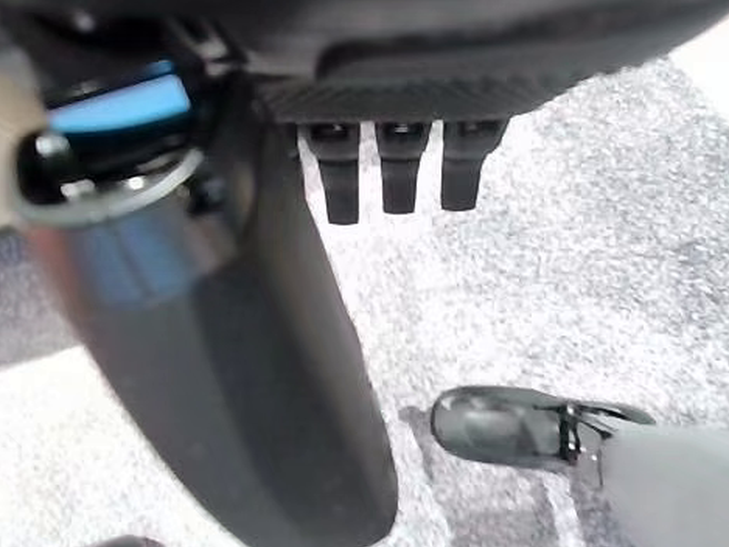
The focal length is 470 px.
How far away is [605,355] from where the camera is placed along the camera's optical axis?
44.4 cm

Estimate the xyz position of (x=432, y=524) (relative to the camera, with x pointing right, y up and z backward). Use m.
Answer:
(0.058, -0.216, -0.421)

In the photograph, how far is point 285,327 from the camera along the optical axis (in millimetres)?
68

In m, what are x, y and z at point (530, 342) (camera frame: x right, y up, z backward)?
(0.156, -0.064, -0.452)

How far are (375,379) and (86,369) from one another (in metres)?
0.288

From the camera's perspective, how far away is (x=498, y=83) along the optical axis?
6.1 cm

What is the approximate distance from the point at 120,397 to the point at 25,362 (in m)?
0.520

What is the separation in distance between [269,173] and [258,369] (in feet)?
0.090

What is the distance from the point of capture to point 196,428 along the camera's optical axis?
6.8 centimetres

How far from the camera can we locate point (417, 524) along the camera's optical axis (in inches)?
16.59

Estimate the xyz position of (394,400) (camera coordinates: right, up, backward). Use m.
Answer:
(0.027, -0.118, -0.447)

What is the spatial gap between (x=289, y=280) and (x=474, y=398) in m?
0.393

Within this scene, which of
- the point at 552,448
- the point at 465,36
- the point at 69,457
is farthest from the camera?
the point at 69,457

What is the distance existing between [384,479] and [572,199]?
0.450 metres

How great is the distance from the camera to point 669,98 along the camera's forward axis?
19.68 inches

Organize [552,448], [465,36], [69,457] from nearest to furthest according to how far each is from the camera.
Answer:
[465,36] < [552,448] < [69,457]

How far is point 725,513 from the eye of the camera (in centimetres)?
17.7

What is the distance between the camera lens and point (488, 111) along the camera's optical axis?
0.245 feet

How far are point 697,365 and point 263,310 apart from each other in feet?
1.613

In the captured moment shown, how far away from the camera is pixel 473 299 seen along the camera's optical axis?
46.6 centimetres

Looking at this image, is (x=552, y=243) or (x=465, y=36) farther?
(x=552, y=243)

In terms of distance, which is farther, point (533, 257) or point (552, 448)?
point (533, 257)

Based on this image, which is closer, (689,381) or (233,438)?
(233,438)
